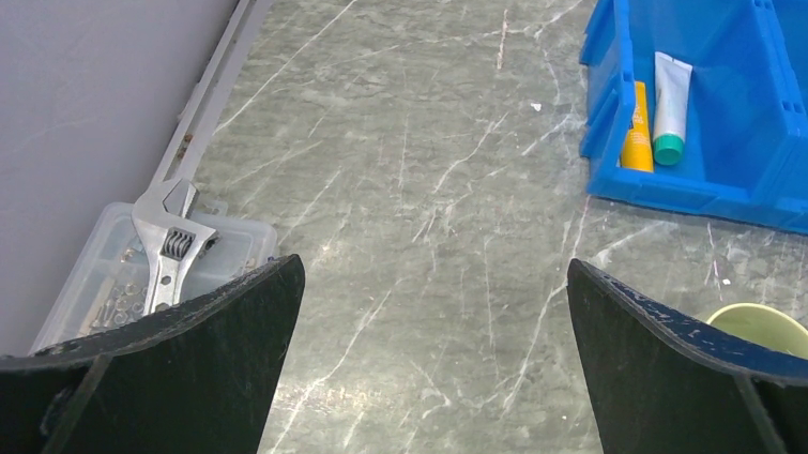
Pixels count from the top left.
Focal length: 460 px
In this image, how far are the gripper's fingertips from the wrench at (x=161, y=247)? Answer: 28.1 cm
